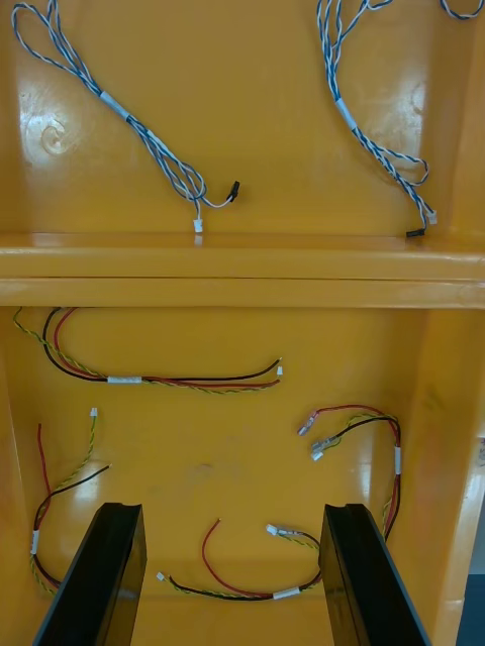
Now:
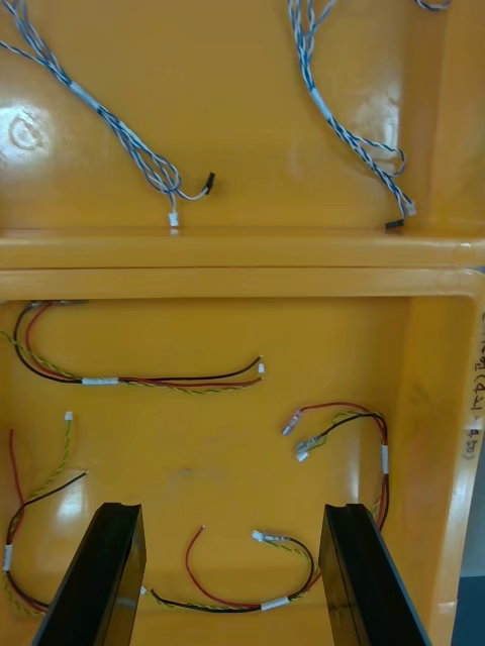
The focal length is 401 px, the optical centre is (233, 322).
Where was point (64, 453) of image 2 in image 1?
[88, 447]
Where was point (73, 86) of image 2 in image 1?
[103, 96]
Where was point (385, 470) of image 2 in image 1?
[397, 471]
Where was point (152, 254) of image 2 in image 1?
[180, 265]
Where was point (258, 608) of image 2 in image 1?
[270, 597]
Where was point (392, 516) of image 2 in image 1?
[403, 515]
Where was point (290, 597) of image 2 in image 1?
[301, 587]
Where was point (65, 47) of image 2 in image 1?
[96, 57]
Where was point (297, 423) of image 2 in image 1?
[313, 424]
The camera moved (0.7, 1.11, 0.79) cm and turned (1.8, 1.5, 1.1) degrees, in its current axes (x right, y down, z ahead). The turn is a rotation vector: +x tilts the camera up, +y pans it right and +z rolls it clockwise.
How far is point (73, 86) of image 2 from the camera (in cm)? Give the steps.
Same point in image 1: (103, 96)
Lens distortion: small
Corrected for the turn = (103, 96) rotated by (-1.8, -1.5, -1.1) degrees = (89, 113)
Parallax in y = 113 - 86 = 27 px
Pixels from centre = 113 - 322 = -209 px
Depth = (focal length * move down - pixels from centre * move ahead) / parallax = (401 * 1.11 - (-209) * 0.79) / 27 = (445.11 - (-165.11)) / 27 = 610.22 / 27 = 22.6 cm
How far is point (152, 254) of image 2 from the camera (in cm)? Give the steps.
Same point in image 1: (180, 265)
Lens distortion: small
Corrected for the turn = (180, 265) rotated by (-1.8, -1.5, -1.1) degrees = (169, 279)
Parallax in y = 279 - 254 = 25 px
Pixels from centre = 279 - 322 = -43 px
Depth = (focal length * move down - pixels from centre * move ahead) / parallax = (401 * 1.11 - (-43) * 0.79) / 25 = (445.11 - (-33.97)) / 25 = 479.08 / 25 = 19.2 cm
